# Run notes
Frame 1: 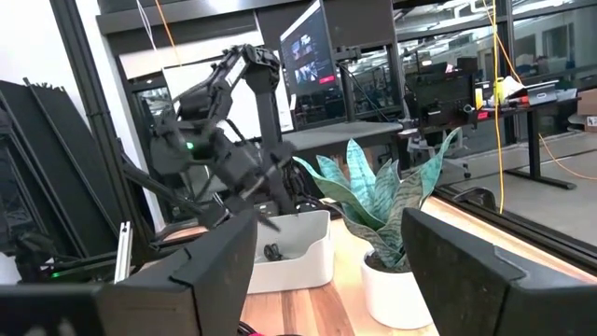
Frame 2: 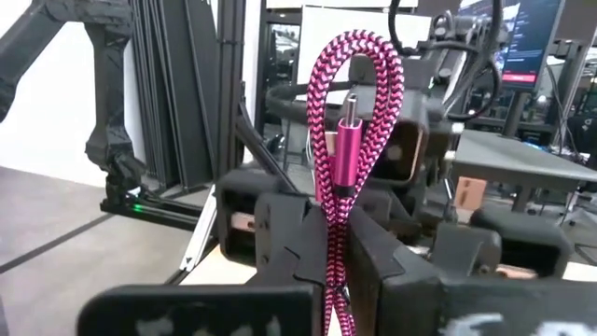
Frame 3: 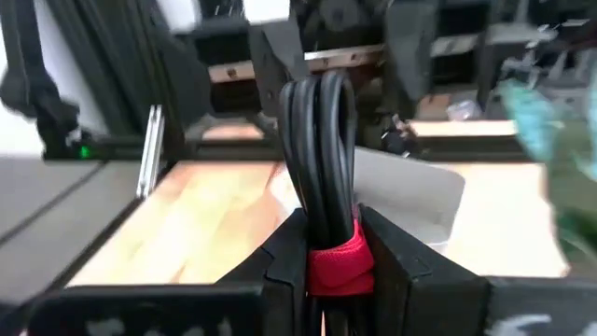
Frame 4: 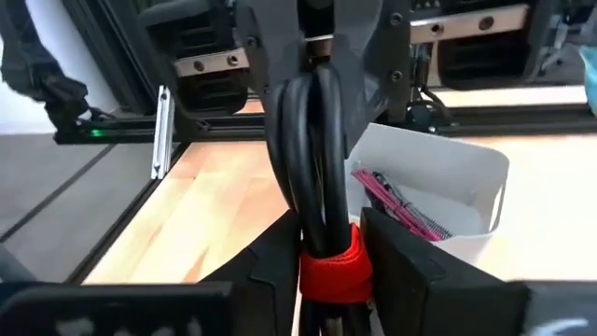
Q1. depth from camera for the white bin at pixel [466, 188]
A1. around 0.34 m

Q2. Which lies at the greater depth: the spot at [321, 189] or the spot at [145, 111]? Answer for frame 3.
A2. the spot at [145, 111]

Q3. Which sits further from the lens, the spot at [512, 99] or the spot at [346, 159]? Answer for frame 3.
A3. the spot at [512, 99]

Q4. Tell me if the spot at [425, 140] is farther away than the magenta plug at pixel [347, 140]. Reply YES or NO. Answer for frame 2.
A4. YES

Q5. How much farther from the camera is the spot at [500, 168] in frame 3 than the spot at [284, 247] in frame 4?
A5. 0.42 m

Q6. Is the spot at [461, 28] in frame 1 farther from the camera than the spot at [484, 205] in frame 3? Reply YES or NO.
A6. YES

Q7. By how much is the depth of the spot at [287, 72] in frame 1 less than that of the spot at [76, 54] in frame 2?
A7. 0.80 m

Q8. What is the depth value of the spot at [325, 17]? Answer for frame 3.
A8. around 0.16 m

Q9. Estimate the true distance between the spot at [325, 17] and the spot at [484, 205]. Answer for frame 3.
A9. around 0.37 m

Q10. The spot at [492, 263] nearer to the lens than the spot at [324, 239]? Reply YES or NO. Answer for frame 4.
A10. NO

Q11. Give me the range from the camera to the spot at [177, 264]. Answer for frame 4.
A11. around 0.33 m

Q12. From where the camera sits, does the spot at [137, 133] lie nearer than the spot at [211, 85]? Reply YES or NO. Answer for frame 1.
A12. NO

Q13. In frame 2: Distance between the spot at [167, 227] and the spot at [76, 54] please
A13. around 2.47 m

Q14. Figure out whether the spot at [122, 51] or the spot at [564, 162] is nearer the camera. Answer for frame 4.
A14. the spot at [564, 162]

